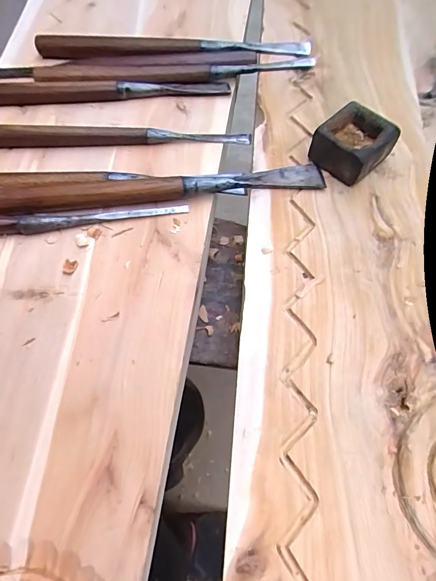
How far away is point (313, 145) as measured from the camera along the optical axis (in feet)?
0.895

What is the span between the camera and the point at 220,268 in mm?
325

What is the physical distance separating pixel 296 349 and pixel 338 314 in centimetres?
3.7

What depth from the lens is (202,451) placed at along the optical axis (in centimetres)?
74.2

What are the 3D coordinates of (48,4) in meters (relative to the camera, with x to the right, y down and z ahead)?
(-0.188, -0.318, 0.398)

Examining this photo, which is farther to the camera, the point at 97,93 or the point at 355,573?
the point at 97,93

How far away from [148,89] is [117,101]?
0.031 meters

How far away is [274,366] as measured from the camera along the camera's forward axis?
0.217m

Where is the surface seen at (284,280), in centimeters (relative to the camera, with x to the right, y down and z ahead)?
(4.5, -0.6, 24.1)

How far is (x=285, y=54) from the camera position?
1.115ft

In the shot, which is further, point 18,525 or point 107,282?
point 107,282

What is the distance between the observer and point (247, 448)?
0.198m

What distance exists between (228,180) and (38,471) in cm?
22.4

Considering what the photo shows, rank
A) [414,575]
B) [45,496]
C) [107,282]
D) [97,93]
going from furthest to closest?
[97,93], [107,282], [45,496], [414,575]

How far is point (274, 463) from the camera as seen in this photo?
0.194 meters

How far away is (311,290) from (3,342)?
202 mm

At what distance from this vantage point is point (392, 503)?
18.7 centimetres

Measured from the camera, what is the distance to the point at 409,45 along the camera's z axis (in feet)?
1.148

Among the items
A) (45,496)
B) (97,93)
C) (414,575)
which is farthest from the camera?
(97,93)

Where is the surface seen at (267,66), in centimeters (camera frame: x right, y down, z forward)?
(4.7, -21.0, 33.6)

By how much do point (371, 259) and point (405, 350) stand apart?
0.065 metres

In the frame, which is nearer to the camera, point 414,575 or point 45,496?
point 414,575

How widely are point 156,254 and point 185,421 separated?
7.02 inches
